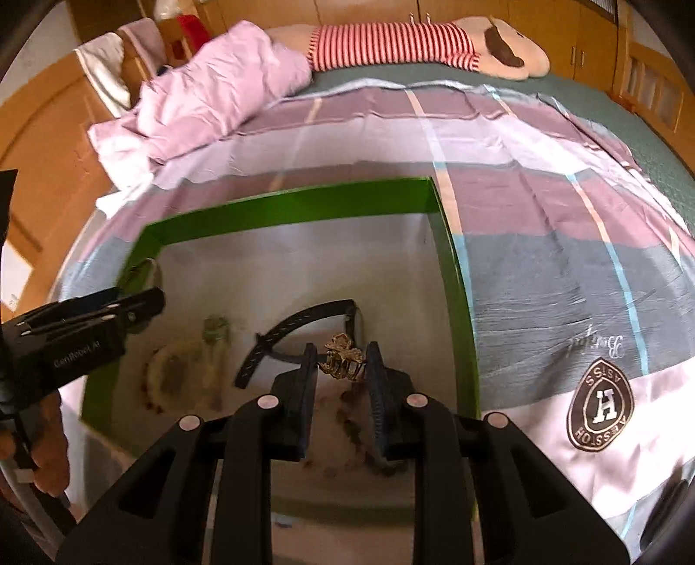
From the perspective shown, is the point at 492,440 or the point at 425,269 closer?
the point at 492,440

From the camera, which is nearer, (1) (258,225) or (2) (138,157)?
(1) (258,225)

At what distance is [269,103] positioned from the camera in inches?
18.98

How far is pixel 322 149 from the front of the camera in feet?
1.143

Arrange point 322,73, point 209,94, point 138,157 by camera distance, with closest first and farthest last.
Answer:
point 138,157, point 209,94, point 322,73

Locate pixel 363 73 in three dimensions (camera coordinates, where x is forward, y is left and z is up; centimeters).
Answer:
(56.7, -5.5, 57.3)

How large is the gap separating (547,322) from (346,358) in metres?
0.165

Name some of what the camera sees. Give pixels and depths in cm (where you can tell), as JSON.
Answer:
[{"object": "bed", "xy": [543, 209], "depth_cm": 22.2}, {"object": "black strap", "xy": [296, 326], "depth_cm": 19.0}, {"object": "plush toy", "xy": [417, 44]}]

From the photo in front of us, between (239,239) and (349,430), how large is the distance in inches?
7.24

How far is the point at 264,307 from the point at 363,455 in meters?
0.142

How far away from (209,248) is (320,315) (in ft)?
0.464

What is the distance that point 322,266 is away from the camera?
9.09 inches

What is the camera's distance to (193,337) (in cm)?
21.6

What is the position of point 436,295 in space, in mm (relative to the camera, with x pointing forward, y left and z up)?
(198, -72, -9)

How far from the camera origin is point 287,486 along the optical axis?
14.0 centimetres

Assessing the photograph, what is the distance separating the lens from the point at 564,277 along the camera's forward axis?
178mm

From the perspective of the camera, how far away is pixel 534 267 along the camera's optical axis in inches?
7.60

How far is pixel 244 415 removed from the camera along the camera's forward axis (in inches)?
2.70
